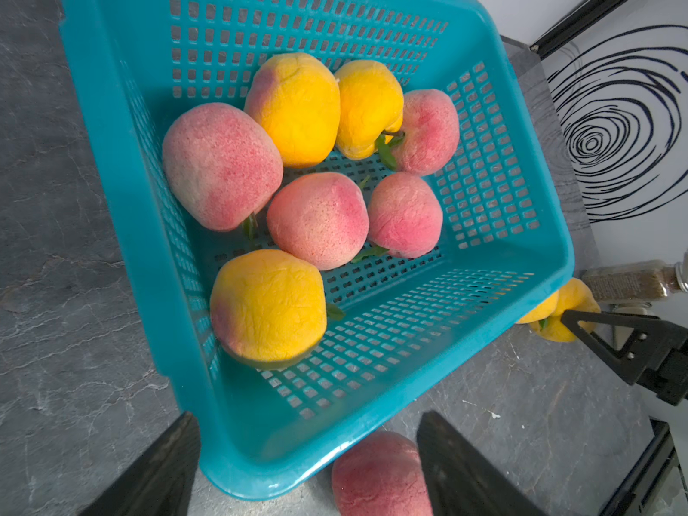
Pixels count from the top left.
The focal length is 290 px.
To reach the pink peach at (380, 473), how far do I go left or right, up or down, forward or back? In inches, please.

2.0 inches to the right; 4.9 inches down; 2.1 inches forward

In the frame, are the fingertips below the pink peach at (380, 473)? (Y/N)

N

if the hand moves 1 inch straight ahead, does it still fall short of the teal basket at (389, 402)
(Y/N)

Y

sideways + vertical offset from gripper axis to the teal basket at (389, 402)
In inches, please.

1.7 inches to the right; 1.7 inches down

